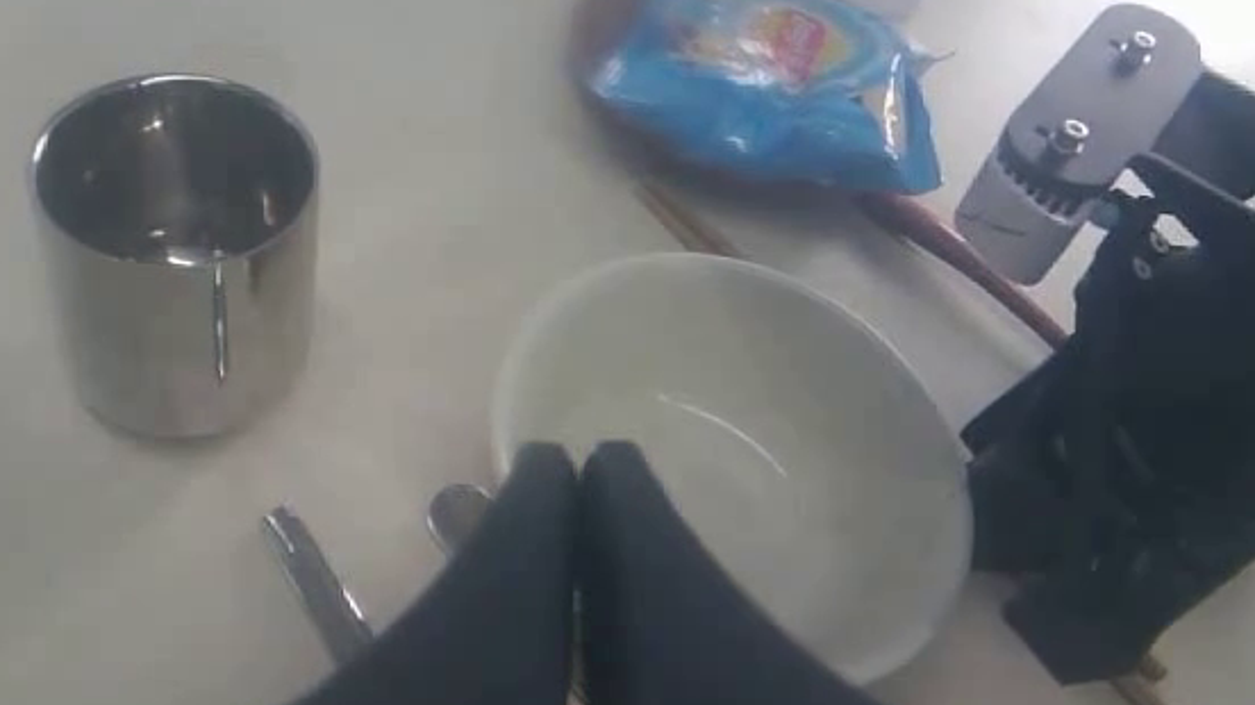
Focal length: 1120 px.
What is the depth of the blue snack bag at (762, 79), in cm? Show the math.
Physical span ≈ 12.4 cm
Edge pixels: (607, 55), (924, 106)
Span in the image = √((924 − 607)² + (106 − 55)²) = 321 px
Distance = focal length × physical span ÷ span in the image = 1120 × 12.4 ÷ 321 = 43.3 cm
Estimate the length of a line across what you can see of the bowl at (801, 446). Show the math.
Physical span ≈ 14.2 cm
Edge pixels: (536, 310), (967, 565)
Span in the image = √((967 − 536)² + (565 − 310)²) = 501 px
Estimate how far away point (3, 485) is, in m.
0.320
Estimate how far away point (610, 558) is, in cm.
8.8
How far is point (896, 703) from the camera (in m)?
0.329
